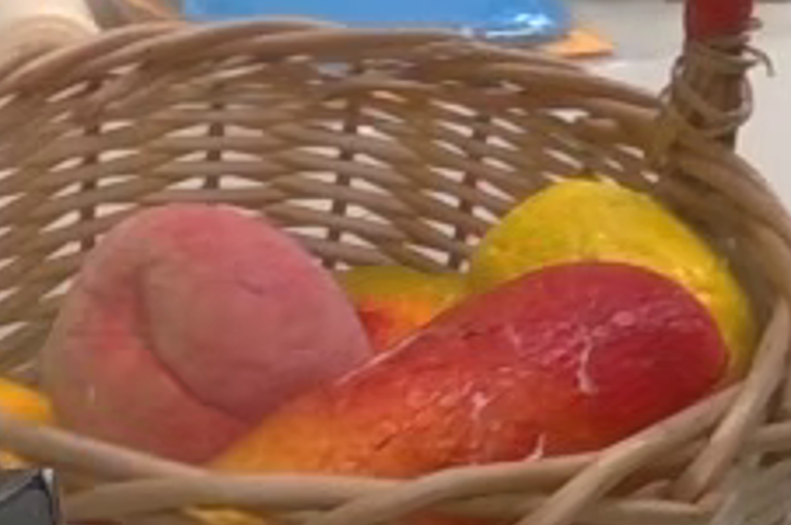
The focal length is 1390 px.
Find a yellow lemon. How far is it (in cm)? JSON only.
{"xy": [579, 215], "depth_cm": 27.9}
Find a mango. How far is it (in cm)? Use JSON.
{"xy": [572, 355], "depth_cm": 23.9}
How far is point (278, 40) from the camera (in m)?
0.329
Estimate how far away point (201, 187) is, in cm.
34.6
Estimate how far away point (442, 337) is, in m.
0.249
